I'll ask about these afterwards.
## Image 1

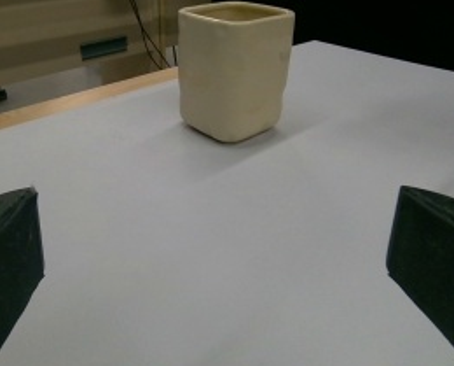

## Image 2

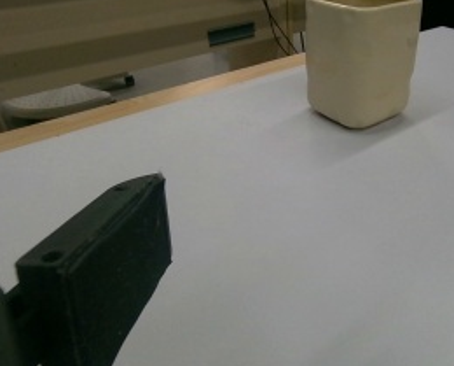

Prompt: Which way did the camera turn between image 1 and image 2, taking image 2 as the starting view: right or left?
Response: right

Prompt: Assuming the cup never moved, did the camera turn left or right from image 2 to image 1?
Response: right

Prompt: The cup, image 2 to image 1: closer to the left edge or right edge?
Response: left edge

